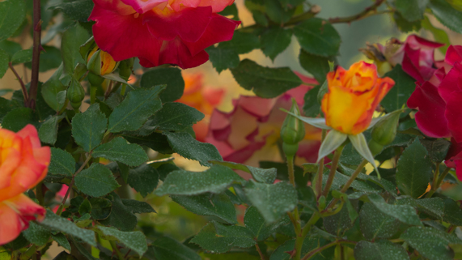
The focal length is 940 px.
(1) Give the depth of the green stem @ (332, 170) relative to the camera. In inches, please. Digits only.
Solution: 19.1
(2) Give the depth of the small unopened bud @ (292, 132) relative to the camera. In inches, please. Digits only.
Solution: 19.3
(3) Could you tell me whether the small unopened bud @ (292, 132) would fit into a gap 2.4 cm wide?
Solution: yep
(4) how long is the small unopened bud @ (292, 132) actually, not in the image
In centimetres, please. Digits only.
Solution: 3.0
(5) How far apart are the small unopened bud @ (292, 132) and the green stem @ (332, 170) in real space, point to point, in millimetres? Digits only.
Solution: 28
